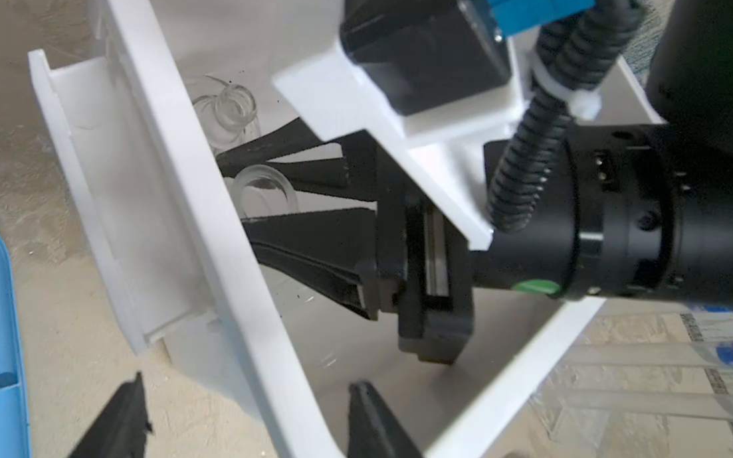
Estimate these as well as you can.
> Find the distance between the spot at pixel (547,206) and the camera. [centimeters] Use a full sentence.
In camera coordinates, the spot at pixel (547,206) has a depth of 16.5 centimeters.
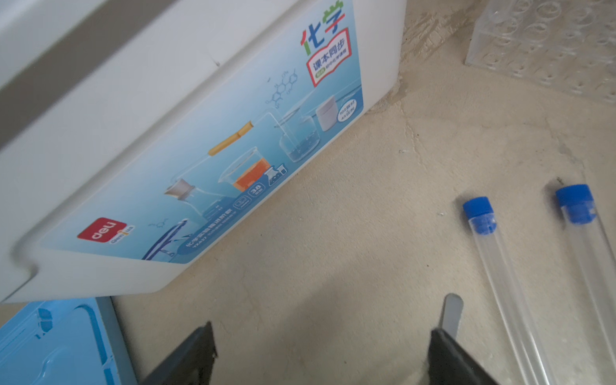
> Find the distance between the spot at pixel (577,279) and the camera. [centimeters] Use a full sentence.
In camera coordinates, the spot at pixel (577,279) has a depth of 14.6 centimeters.
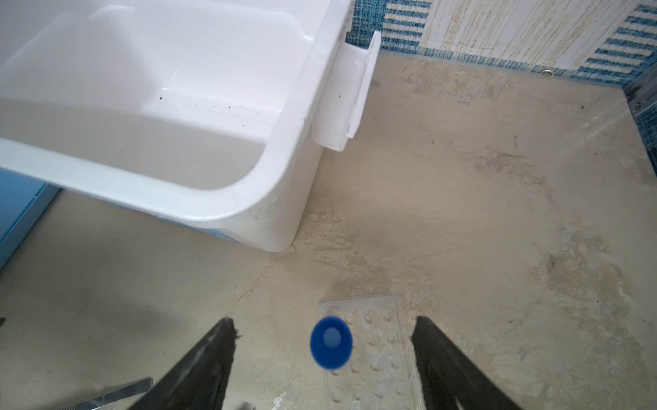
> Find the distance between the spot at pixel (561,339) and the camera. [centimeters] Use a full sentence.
In camera coordinates, the spot at pixel (561,339) has a depth of 22.4 centimeters.
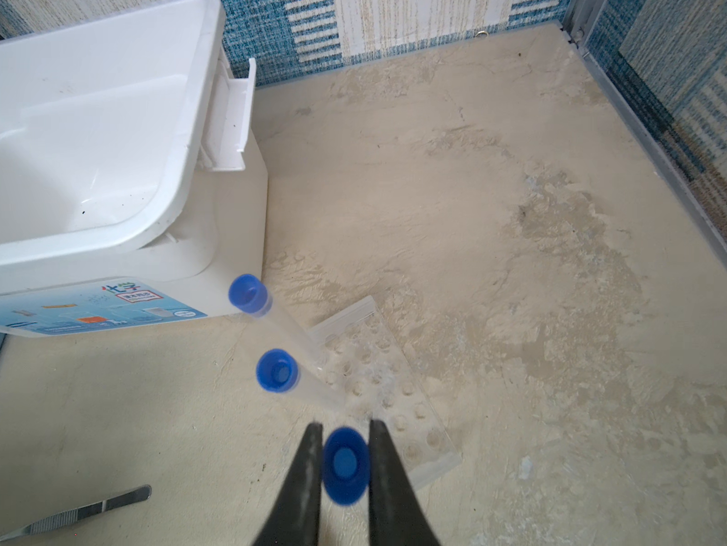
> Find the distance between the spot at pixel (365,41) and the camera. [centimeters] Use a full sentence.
In camera coordinates, the spot at pixel (365,41) has a depth of 47.3 centimeters.
